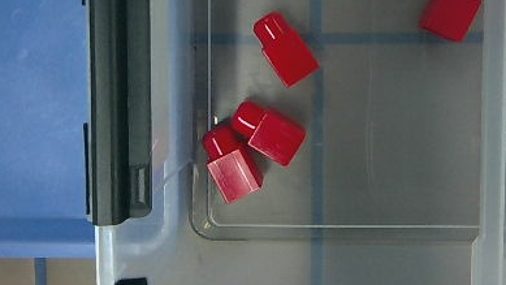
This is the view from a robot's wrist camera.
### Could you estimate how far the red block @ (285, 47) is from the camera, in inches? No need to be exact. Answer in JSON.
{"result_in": 18}

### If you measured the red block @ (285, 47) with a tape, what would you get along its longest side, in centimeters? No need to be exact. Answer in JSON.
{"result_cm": 6}

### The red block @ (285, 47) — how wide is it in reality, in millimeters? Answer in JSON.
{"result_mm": 32}

